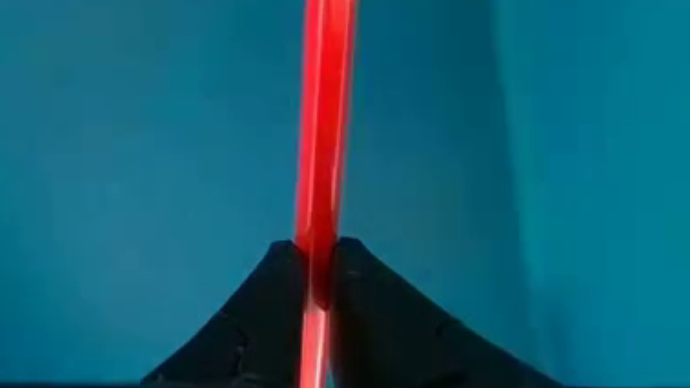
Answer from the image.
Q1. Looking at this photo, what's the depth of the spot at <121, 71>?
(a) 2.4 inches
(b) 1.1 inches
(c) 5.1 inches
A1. c

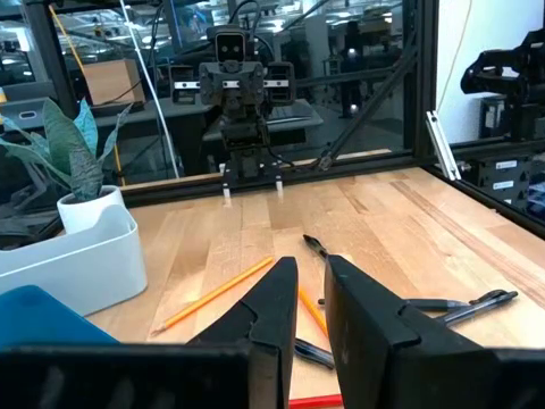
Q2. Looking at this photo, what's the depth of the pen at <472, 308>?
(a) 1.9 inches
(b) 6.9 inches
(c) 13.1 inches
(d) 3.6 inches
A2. c

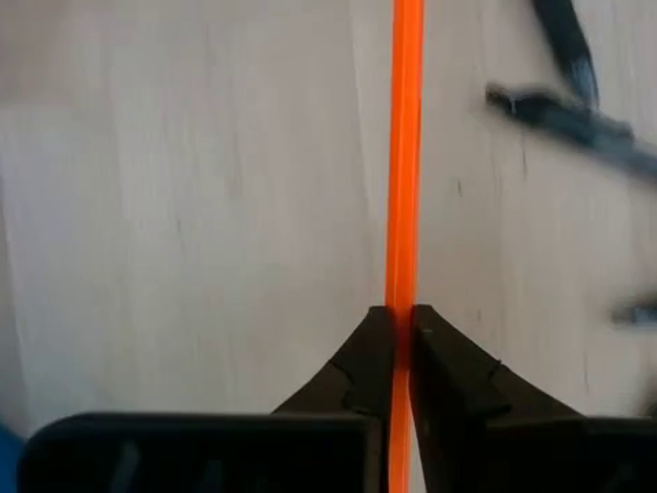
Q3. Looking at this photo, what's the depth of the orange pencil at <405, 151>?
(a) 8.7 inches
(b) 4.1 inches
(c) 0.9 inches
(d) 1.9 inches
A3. b

